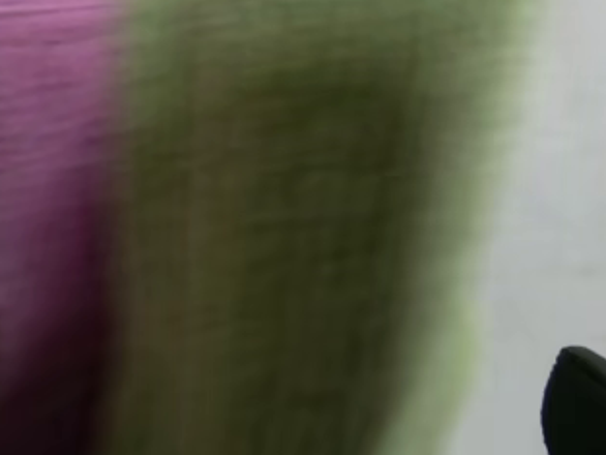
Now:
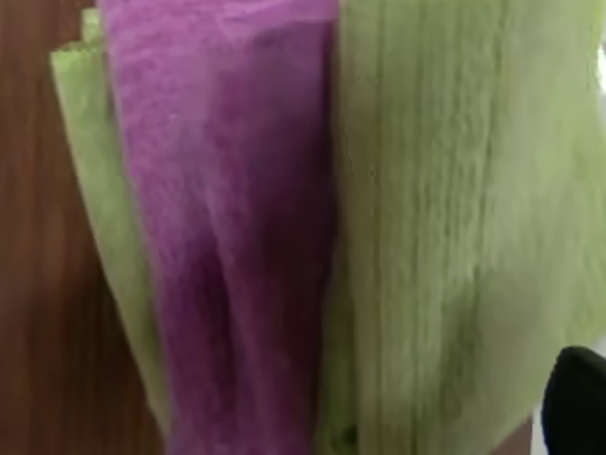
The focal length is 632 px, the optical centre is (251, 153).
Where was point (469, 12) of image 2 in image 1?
moved
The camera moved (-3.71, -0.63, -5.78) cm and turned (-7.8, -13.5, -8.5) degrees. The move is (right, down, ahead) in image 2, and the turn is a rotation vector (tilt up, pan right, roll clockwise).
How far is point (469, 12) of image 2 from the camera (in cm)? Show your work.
In image 1: it moved, so can't triangulate
Estimated depth ≈ 14.0 cm
